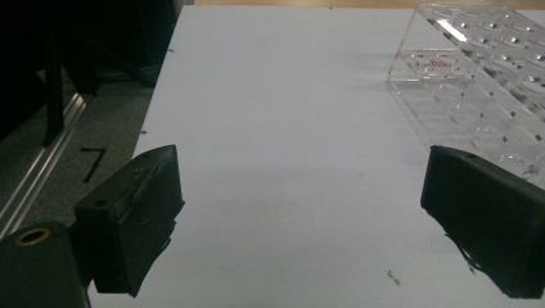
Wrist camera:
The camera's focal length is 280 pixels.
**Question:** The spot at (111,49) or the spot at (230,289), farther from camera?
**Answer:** The spot at (111,49)

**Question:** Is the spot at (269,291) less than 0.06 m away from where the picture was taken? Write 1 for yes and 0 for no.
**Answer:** 0

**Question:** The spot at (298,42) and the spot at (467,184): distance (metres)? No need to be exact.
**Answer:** Approx. 0.27 m

